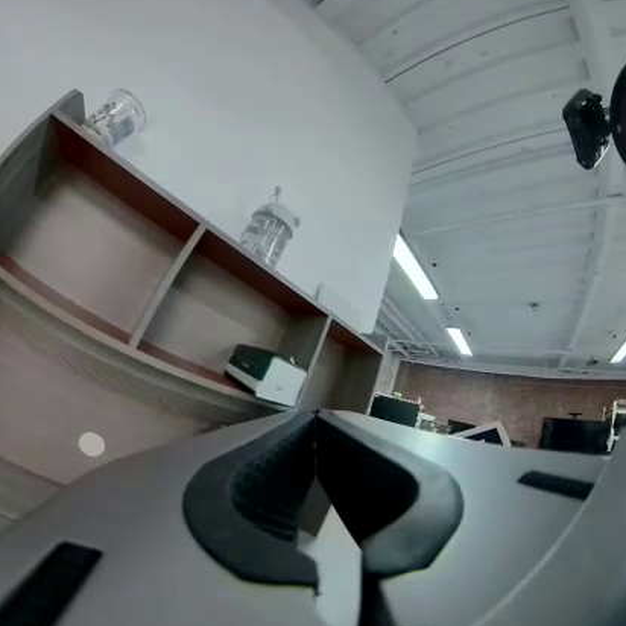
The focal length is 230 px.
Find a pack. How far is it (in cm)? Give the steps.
Position in the image: (271, 368)
Opposite edges: (255, 395), (275, 354)
Span in pixels = sqrt((275 - 255)^2 + (395 - 354)^2) = 46 px
Physical span: about 7.4 cm
Distance from the camera = focal length * physical span / span in pixels = 230 * 7.4 / 46 = 37.0 cm
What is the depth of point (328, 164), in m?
0.707
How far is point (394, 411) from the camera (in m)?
2.487
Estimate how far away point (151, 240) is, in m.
0.377
